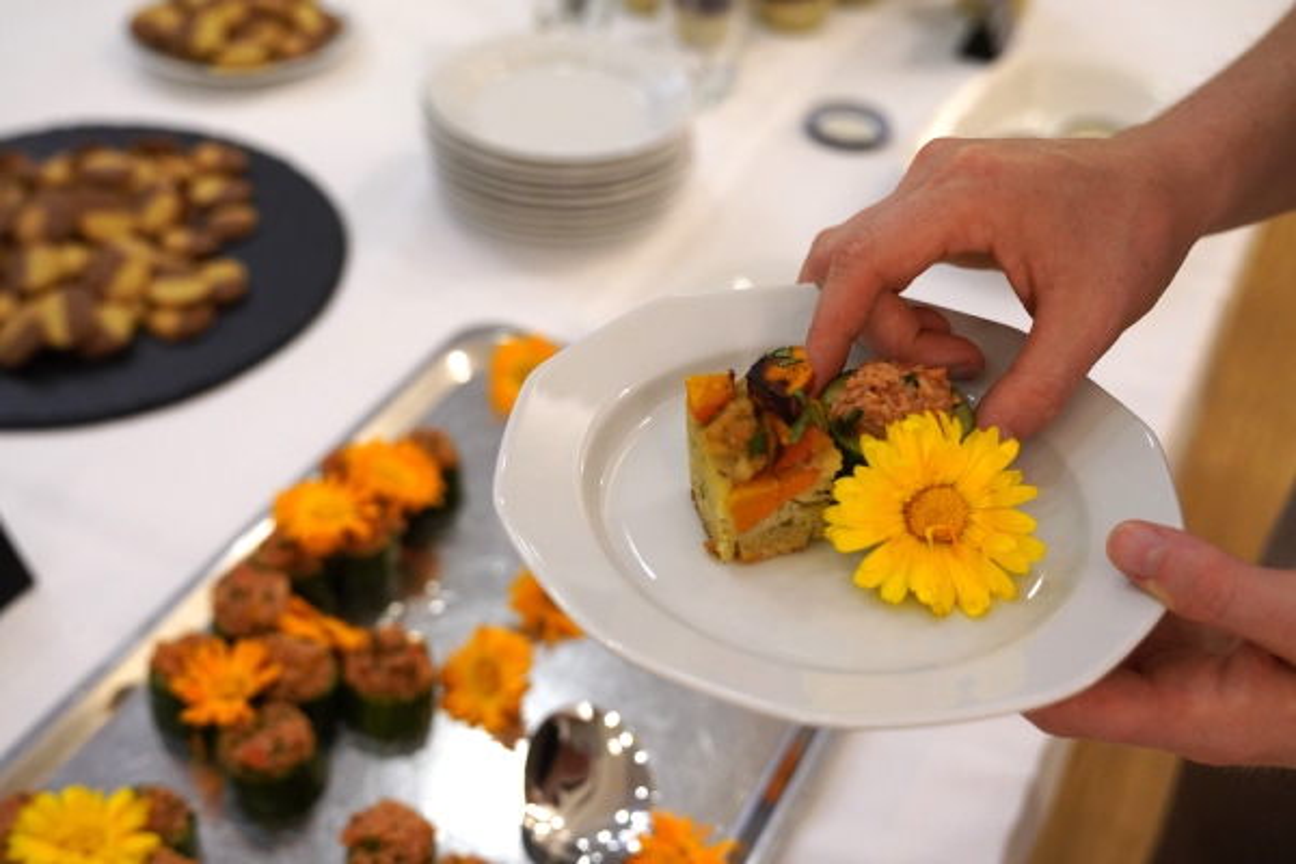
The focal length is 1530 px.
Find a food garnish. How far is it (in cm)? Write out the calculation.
Position in the image: (936, 515)
Opposite edges: (856, 469), (1029, 567)
Size in pixels = √((1029 - 856)² + (567 - 469)²) = 199 px
Real size ≈ 5.5 cm
Depth = focal length × real size / size in pixels = 1530 × 5.5 / 199 = 42.3 cm
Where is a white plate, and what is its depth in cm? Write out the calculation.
Position in the image: (806, 603)
Opposite edges: (502, 467), (1156, 616)
Size in pixels = √((1156 - 502)² + (616 - 467)²) = 671 px
Real size ≈ 18.6 cm
Depth = focal length × real size / size in pixels = 1530 × 18.6 / 671 = 42.4 cm
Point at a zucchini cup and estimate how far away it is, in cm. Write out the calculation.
Position in the image: (886, 402)
Opposite edges: (828, 417), (953, 387)
Size in pixels = √((953 - 828)² + (417 - 387)²) = 129 px
Real size ≈ 3.8 cm
Depth = focal length × real size / size in pixels = 1530 × 3.8 / 129 = 45.1 cm
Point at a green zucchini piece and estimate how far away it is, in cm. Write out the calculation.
Position in the image: (854, 439)
Opposite edges: (828, 428), (975, 417)
Size in pixels = √((975 - 828)² + (428 - 417)²) = 147 px
Real size ≈ 4.4 cm
Depth = focal length × real size / size in pixels = 1530 × 4.4 / 147 = 45.8 cm
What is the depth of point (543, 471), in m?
0.429
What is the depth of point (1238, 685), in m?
0.430
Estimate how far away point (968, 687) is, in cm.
38.4
